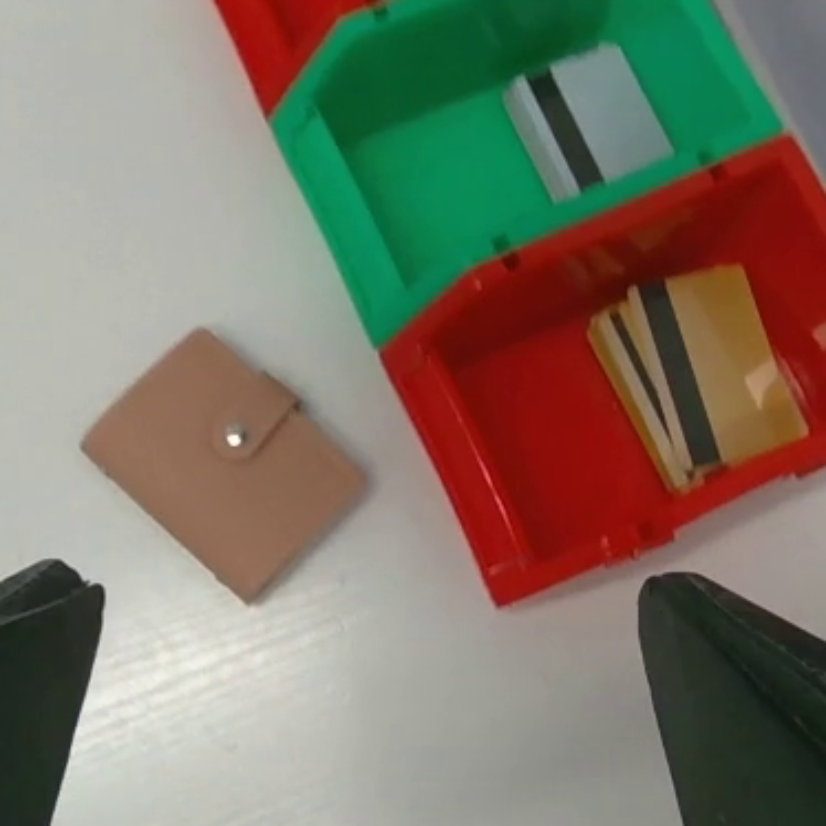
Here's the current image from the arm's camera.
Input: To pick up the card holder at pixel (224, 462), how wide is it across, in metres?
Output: 0.108
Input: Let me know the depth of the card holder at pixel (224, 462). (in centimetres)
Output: 41.1
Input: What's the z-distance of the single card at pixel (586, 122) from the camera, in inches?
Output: 17.4
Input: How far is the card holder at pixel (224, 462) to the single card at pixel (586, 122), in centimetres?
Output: 22.9
